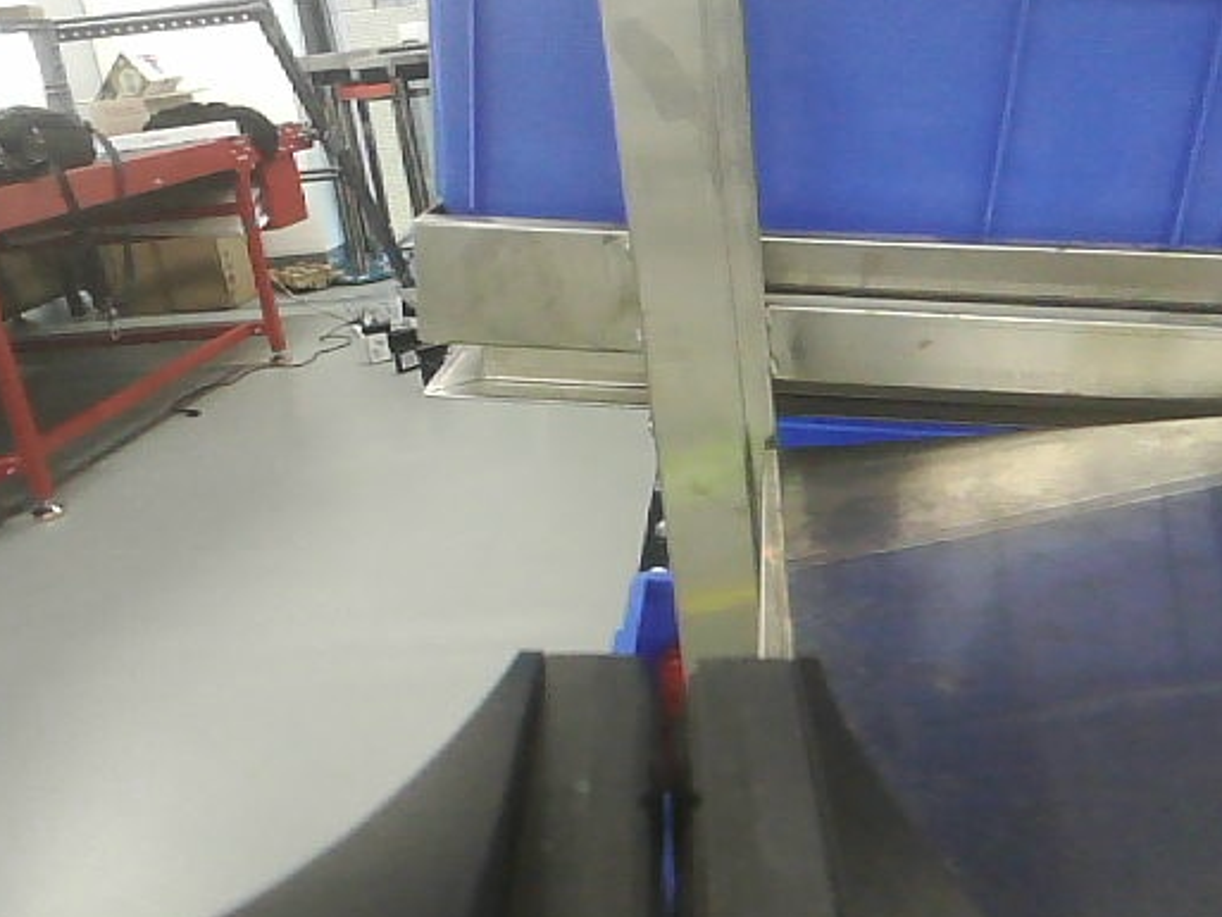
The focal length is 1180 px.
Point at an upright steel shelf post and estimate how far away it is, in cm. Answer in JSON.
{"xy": [691, 296], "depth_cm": 59.0}
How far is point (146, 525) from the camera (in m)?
2.606
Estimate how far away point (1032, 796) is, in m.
0.328
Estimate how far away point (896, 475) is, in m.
0.555
